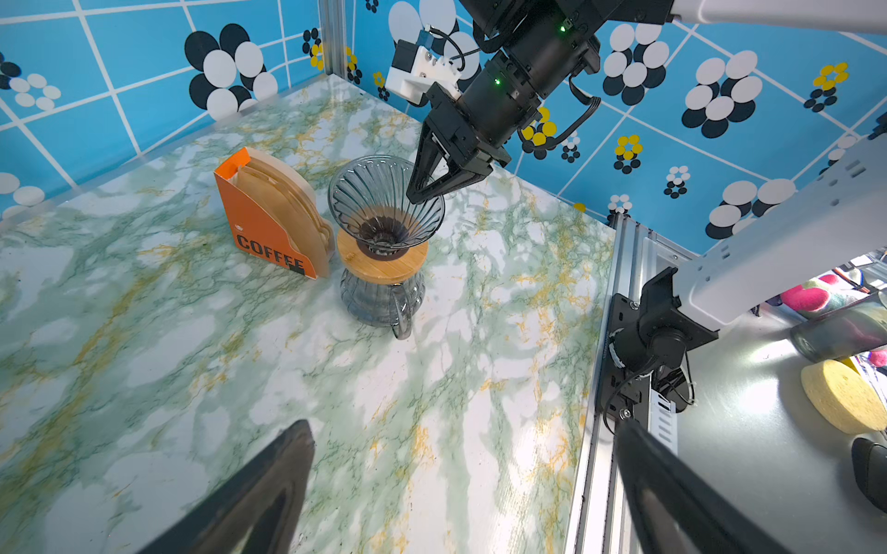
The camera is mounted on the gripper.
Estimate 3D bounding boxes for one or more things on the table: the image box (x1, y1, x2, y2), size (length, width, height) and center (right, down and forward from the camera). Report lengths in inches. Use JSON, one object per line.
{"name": "orange coffee filter box", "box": [214, 148, 329, 279], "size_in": [4.9, 1.9, 4.3], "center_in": [-8.1, -2.0, 15.3]}

